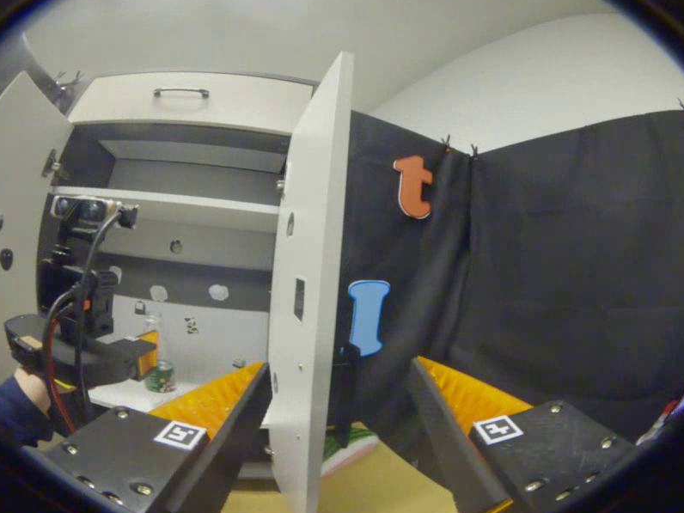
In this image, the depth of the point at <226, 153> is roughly 55.1 centimeters.
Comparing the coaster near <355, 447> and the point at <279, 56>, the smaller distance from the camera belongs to the coaster near <355, 447>.
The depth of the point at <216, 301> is 66.4 centimeters.
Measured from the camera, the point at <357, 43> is 144.4 centimeters away.
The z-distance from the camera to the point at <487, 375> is 88.5 centimeters.
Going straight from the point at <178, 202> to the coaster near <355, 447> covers 83.3 centimeters.
